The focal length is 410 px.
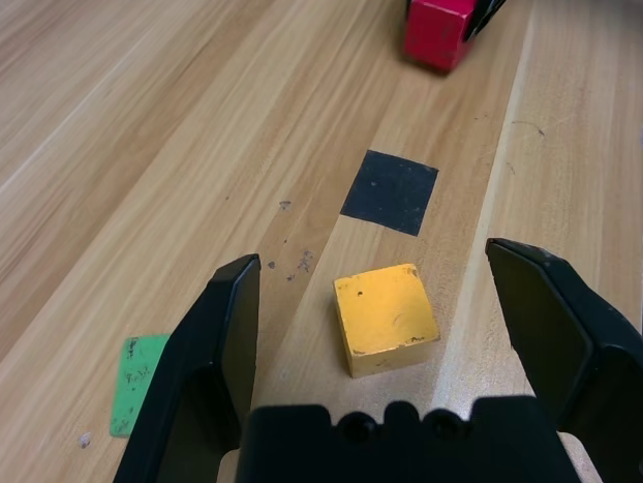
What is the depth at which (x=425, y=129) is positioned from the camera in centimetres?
28.4

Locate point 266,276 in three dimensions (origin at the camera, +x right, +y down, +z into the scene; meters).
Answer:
(-0.031, 0.020, 0.233)

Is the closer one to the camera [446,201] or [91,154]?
[446,201]

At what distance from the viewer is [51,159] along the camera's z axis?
0.926 feet

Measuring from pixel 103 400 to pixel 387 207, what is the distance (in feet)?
0.61

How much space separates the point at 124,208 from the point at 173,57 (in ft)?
0.48

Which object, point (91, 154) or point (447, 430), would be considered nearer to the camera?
point (447, 430)

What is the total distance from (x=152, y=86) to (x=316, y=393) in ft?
0.85

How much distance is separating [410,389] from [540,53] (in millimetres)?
278

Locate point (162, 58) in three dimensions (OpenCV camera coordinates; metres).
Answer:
(-0.129, -0.148, 0.330)

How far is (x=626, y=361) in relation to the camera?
0.07 m

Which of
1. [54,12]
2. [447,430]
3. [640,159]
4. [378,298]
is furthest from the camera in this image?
[54,12]

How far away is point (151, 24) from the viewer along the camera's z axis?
352 mm

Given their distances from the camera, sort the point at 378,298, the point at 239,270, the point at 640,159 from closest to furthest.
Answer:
the point at 239,270 → the point at 378,298 → the point at 640,159

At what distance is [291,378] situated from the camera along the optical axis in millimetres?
204

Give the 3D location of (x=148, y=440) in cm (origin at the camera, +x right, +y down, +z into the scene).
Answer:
(-2.7, 3.1, 6.3)

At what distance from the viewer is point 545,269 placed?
0.09 m

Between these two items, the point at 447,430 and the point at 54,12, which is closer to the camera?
the point at 447,430

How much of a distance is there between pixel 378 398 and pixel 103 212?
202 mm

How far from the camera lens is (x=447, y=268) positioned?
23.0cm

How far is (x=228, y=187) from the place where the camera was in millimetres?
266

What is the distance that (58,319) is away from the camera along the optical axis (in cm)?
22.4
